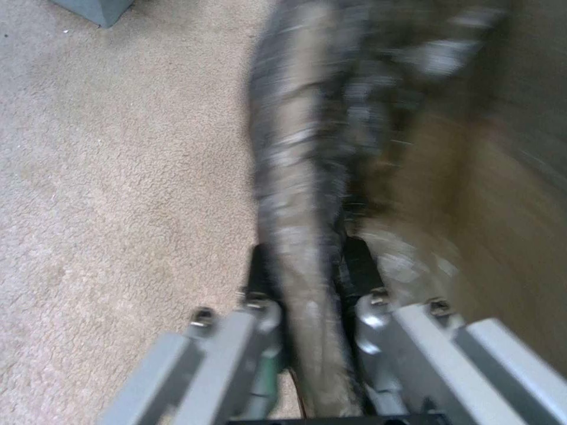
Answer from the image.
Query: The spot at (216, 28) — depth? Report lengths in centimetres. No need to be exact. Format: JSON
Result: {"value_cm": 43}
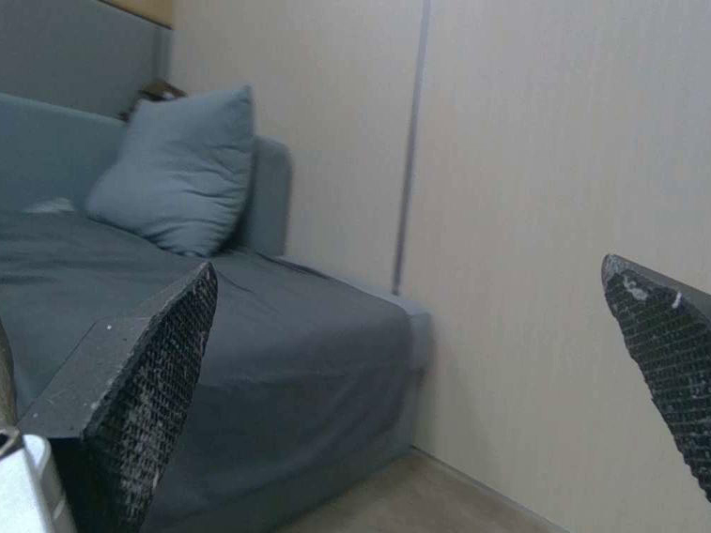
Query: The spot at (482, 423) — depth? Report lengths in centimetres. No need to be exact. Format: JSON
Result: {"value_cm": 106}
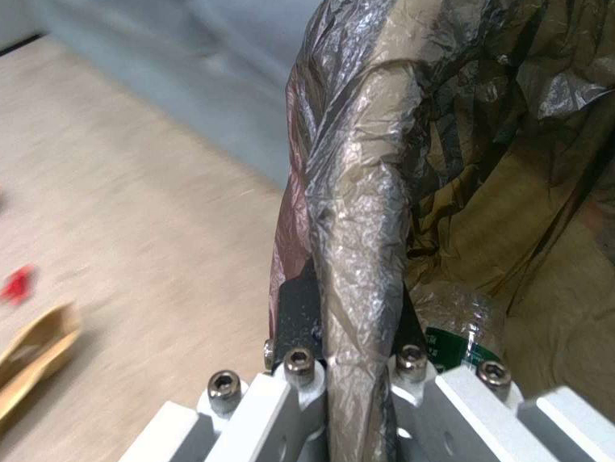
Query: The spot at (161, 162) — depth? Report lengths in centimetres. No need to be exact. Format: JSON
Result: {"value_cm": 83}
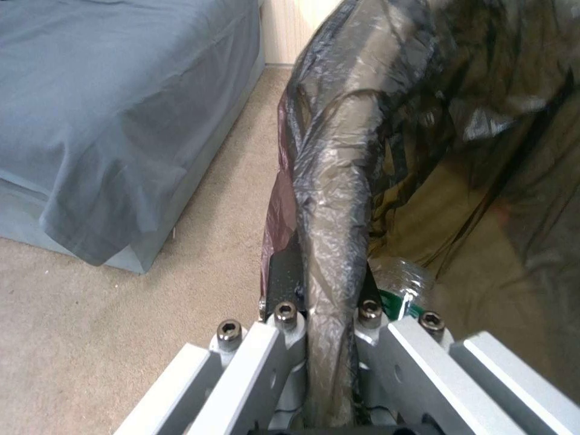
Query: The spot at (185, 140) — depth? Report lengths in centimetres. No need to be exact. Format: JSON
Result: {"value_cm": 57}
